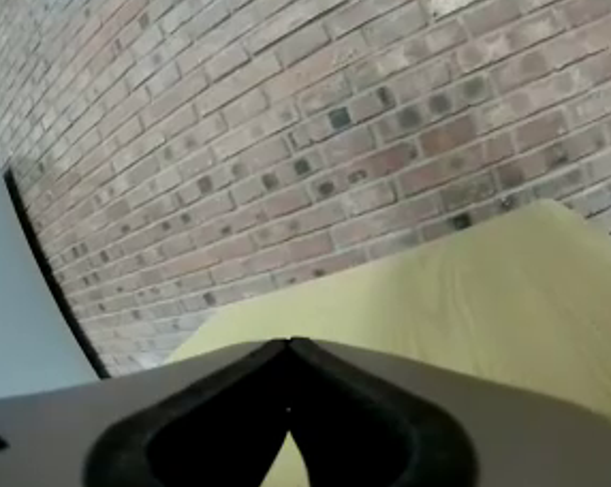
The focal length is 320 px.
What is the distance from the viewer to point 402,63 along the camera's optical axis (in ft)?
1.780

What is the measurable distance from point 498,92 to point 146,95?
831 millimetres

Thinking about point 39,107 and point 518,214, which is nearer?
point 518,214

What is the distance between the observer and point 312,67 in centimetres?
59.4

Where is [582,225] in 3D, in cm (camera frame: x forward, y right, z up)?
(30.0, 30.6, 0.8)

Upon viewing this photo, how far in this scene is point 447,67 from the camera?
52.3 cm

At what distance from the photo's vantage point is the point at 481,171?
581mm

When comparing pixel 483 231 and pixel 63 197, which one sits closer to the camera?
pixel 483 231

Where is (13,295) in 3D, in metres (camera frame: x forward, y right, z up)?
(0.999, -1.120, -0.252)

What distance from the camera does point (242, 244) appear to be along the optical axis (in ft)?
2.664

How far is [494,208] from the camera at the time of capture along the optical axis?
599mm

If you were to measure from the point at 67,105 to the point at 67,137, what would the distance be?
0.110 meters

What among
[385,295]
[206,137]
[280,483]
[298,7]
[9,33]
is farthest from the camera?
[9,33]

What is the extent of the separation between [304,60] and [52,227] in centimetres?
117.4

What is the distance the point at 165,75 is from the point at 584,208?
1003 mm

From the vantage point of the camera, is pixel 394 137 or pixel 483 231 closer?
pixel 483 231

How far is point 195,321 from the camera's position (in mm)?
977

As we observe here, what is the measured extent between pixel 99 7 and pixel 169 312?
0.975 m

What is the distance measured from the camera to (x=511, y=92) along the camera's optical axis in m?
0.505

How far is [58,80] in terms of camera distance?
0.812 m

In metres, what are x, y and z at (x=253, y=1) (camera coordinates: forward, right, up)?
(0.566, -0.111, 0.520)

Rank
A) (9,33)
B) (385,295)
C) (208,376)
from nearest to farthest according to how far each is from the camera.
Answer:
(208,376)
(385,295)
(9,33)

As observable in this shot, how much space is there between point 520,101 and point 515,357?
51.6 centimetres
